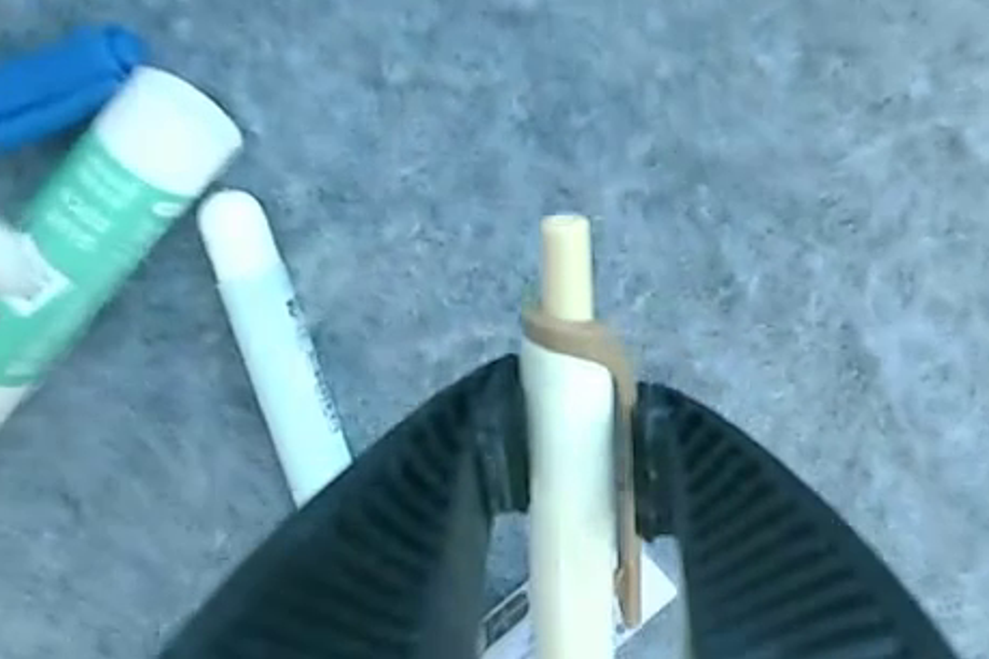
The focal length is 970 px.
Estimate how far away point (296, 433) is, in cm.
17.9
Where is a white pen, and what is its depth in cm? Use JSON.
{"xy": [274, 345], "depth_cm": 17.7}
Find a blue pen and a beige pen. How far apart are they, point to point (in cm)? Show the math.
Blue pen: pixel (24, 87), depth ≈ 16.5 cm
Beige pen: pixel (565, 429), depth ≈ 12.3 cm
Gap in the image plane ≈ 10.6 cm
Depth gap = 16.5 - 12.3 = 4.2 cm
Straight-line distance = √(gap in the image plane² + depth gap²) = √(10.6² + 4.2²) = 11.4 cm
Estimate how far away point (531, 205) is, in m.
0.18
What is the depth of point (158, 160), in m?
0.16
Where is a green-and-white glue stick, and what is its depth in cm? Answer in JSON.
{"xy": [70, 248], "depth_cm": 16.4}
